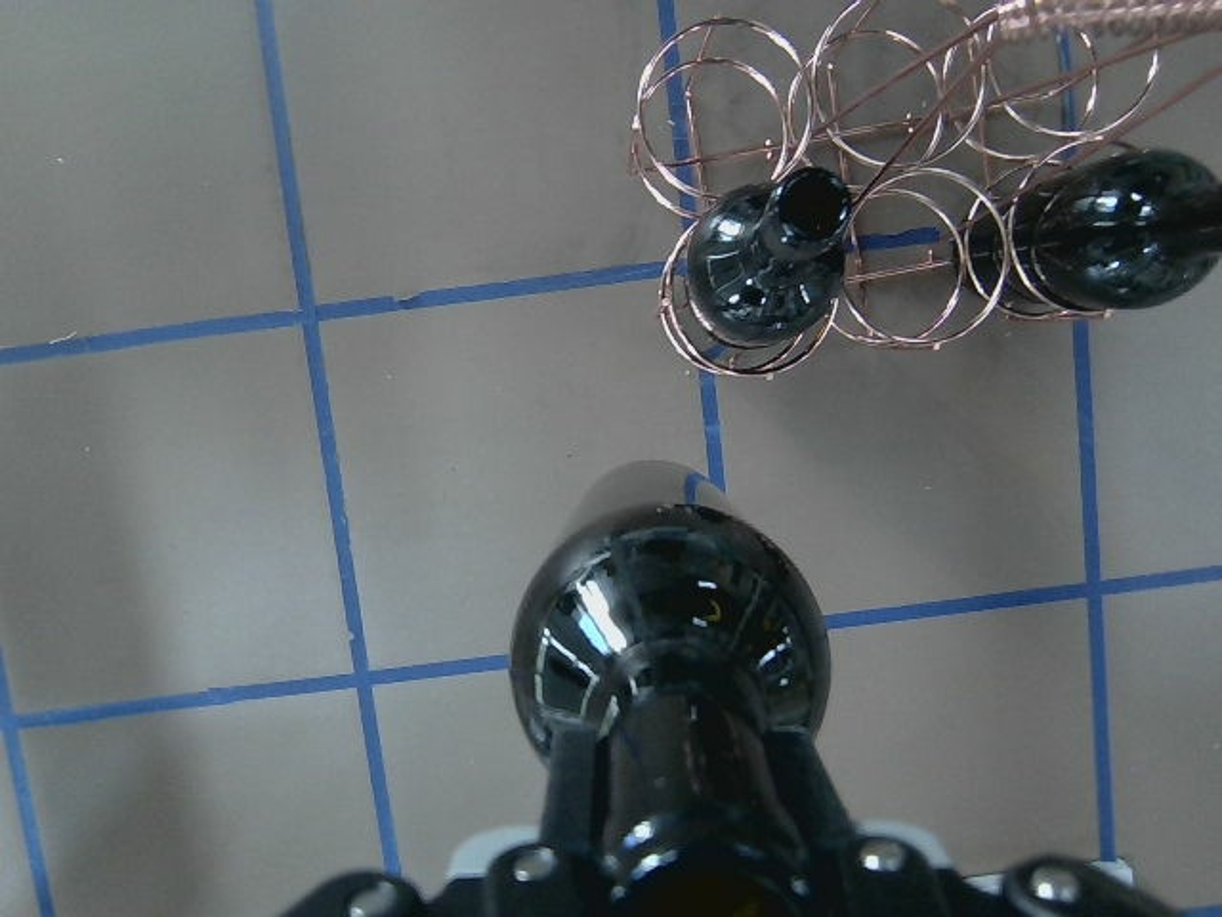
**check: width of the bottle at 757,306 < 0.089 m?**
yes

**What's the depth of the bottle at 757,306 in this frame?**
roughly 0.382 m

